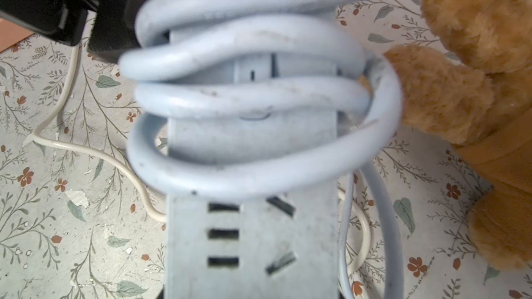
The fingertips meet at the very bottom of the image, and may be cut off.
Query: The teddy bear located at (526,105) — how far ahead of the fingertips along the approach axis? Use a full sentence.
Result: The axial distance from the jaws to the teddy bear located at (526,105) is 136 mm.
Query: Operator question: how far should I jog the arm left/right and up/down to center on the teddy bear located at (526,105)? Use a full sentence.
Result: Relative to where the gripper currently aims, the teddy bear located at (526,105) lies 221 mm right and 19 mm up.
